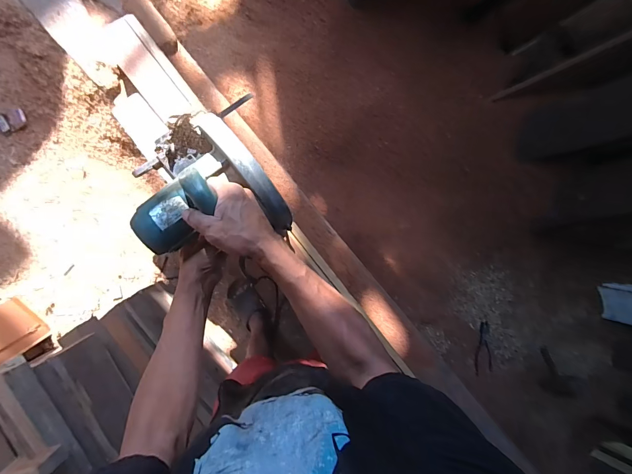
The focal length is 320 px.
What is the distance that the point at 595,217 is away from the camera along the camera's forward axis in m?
1.077

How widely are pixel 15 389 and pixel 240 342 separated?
2.383ft

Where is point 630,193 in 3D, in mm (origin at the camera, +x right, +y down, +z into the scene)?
(902, -126, 924)

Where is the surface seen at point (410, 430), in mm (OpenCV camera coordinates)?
(87, 177, 295)

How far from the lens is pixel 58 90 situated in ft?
3.948

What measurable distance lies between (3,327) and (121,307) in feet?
1.339

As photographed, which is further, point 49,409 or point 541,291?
point 541,291

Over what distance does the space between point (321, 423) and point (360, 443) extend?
0.059 metres

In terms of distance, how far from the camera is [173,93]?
1.890ft

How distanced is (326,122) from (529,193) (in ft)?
2.055

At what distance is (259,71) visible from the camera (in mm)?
926

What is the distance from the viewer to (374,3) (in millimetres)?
874

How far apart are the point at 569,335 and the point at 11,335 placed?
6.332 ft

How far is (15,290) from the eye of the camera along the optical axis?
4.017 feet

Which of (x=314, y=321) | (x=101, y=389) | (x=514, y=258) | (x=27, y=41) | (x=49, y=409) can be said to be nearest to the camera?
(x=314, y=321)

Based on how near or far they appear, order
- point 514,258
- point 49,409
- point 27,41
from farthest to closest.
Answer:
point 27,41 > point 514,258 > point 49,409

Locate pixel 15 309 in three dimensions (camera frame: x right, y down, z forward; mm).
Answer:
(-1095, 263, 1178)

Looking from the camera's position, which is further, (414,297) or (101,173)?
(101,173)

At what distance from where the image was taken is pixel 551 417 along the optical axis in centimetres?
122.5

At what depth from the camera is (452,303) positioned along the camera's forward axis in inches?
43.85

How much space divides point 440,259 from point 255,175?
80.2cm

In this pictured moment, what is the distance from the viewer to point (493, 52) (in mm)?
864

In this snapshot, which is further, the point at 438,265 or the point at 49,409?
the point at 438,265
